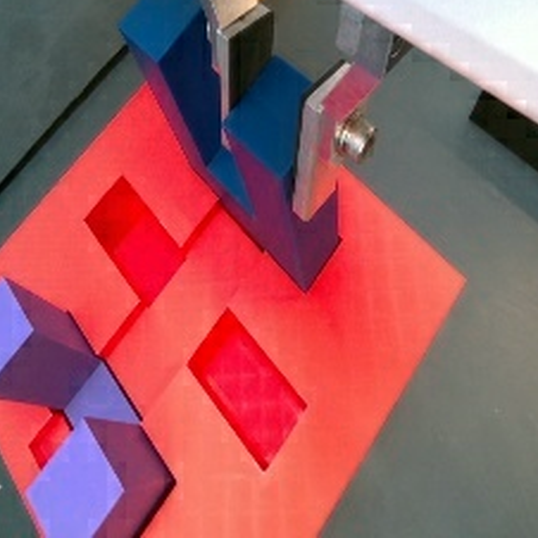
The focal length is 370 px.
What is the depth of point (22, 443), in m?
0.208
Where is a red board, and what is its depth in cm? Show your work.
Position in the image: (339, 355)
Edges: (58, 186), (363, 456)
Apparent span = √((363 − 58)² + (456 − 186)²) = 407 px
True span ≈ 22.9 cm
Depth = focal length × true span ÷ apparent span = 370 × 22.9 ÷ 407 = 20.8 cm
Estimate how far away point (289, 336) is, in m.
0.209
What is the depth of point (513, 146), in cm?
27.9
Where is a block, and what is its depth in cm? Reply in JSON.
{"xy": [15, 343], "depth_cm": 16.7}
